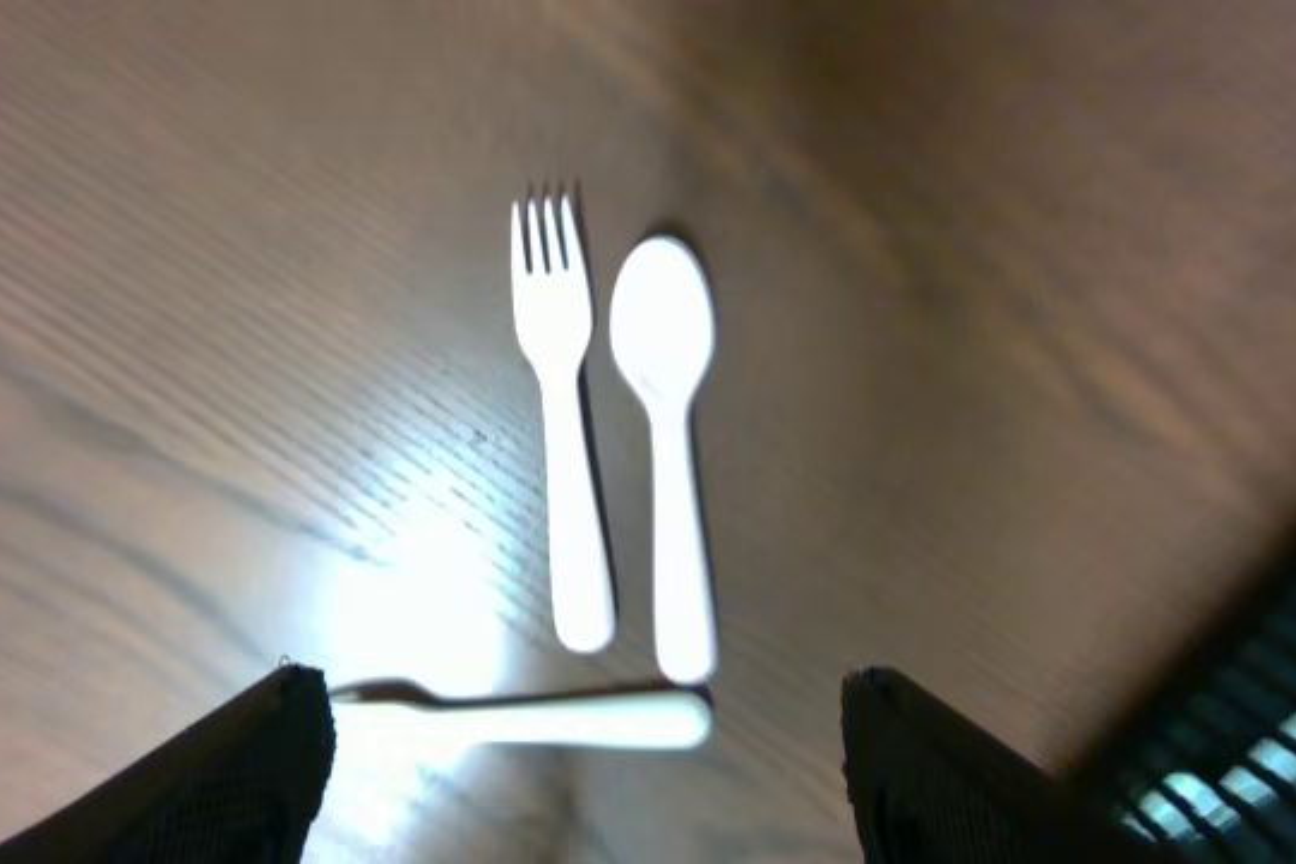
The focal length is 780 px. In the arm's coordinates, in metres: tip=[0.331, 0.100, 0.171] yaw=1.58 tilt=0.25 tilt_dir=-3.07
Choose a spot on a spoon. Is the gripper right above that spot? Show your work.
Spoon: pixel (661, 303)
Spot straight below the gripper: (580, 423)
Error right in the image ≈ 0.026 m
Error up in the image ≈ 0.042 m
Image right, in the arm's axes = (cos(yaw), sin(yaw)) = (cos(1.58), sin(1.58)) = (-0.009, 1.000)
Image up, in the arm's axes = (-sin(yaw), cos(yaw)) = (-1.000, -0.009)
Move = error right × image right + error up × image up = 0.026 × (-0.009, 1.000) + 0.042 × (-1.000, -0.009) = (-0.042, 0.026) m
Goal = tip + move = (0.331, 0.100) + (-0.042, 0.026) = (0.289, 0.126) m
Distance to move = √((-0.042)² + 0.026²) = 0.049 m
Lined up (within 0.02 m)? 0.049 ≥ 0.02, so no
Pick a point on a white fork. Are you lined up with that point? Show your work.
White fork: pixel (550, 279)
Spot straight below the gripper: (580, 423)
Error right in the image ≈ -0.011 m
Error up in the image ≈ 0.049 m
Image right, in the arm's axes = (cos(yaw), sin(yaw)) = (cos(1.58), sin(1.58)) = (-0.009, 1.000)
Image up, in the arm's axes = (-sin(yaw), cos(yaw)) = (-1.000, -0.009)
Move = error right × image right + error up × image up = -0.011 × (-0.009, 1.000) + 0.049 × (-1.000, -0.009) = (-0.049, -0.011) m
Goal = tip + move = (0.331, 0.100) + (-0.049, -0.011) = (0.282, 0.089) m
Distance to move = √((-0.049)² + (-0.011)²) = 0.050 m
Lined up (within 0.02 m)? 0.050 ≥ 0.02, so no
